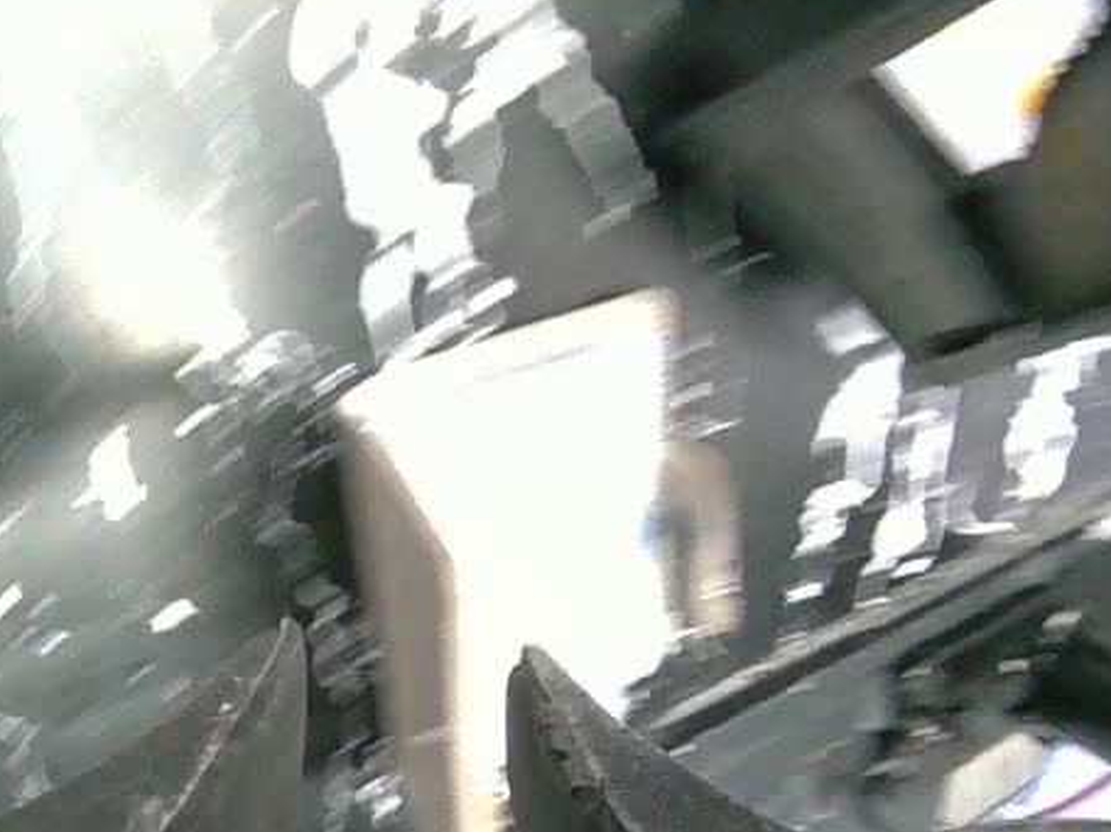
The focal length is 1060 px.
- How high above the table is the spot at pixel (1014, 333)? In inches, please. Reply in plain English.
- The spot at pixel (1014, 333) is 1.9 in above the table.
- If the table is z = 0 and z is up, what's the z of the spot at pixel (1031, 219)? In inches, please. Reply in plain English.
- Relative to the table, the height of the spot at pixel (1031, 219) is 1.3 in.
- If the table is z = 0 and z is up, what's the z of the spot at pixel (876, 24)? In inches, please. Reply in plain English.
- Measured up from the table, the spot at pixel (876, 24) is at 2.2 in.
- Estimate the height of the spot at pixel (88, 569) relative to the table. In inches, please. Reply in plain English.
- Measured up from the table, the spot at pixel (88, 569) is at 0.0 in.
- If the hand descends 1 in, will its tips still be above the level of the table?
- Yes
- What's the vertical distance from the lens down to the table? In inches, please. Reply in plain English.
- The camera is 7.6 in above the table.
